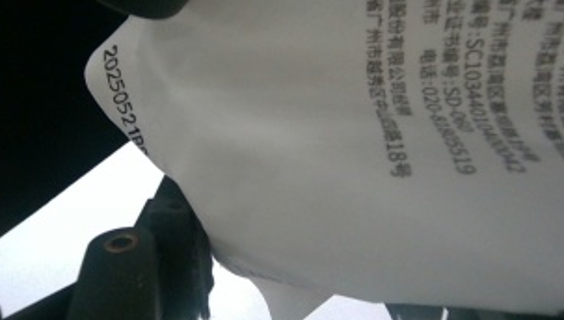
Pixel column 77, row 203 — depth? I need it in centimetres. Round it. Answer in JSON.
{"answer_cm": 40}

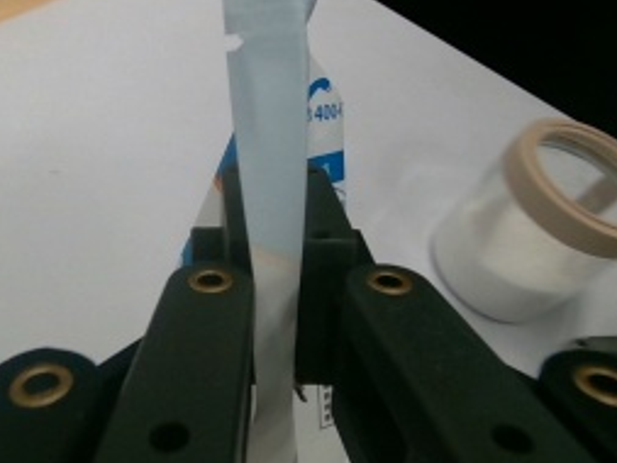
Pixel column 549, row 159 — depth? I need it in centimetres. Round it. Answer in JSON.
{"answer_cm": 30}

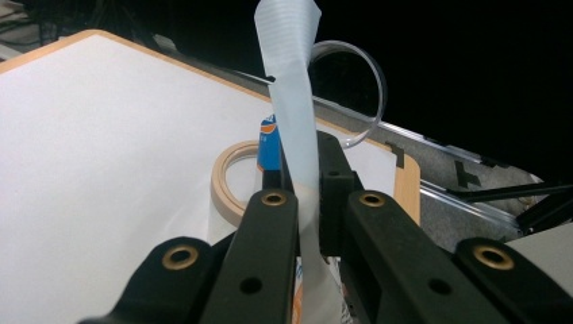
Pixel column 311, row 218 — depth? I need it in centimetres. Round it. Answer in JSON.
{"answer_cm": 9}

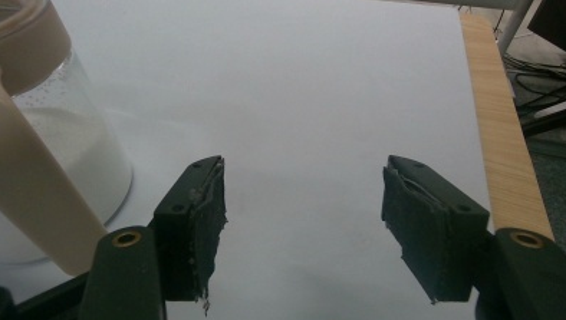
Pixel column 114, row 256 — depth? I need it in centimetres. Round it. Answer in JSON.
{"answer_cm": 6}

